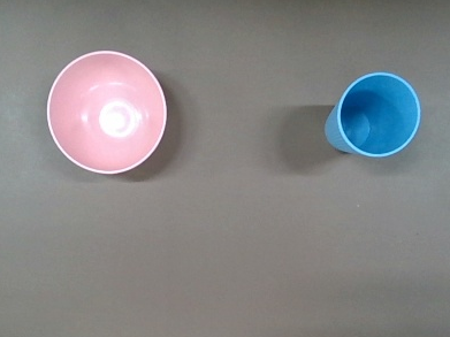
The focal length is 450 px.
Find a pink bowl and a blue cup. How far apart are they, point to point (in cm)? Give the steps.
Pink bowl: pixel (106, 107), depth: about 54.3 cm
Blue cup: pixel (373, 122), depth: about 53.4 cm
Difference across the image: about 32.4 cm
Depth difference = 54.3 - 53.4 = 0.9 cm
Distance = sqrt(difference across the image^2 + depth difference^2) = sqrt(32.4^2 + 0.9^2) = 32.4 cm
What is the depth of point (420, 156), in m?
0.549
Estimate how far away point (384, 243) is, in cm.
56.0
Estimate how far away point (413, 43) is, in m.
0.536
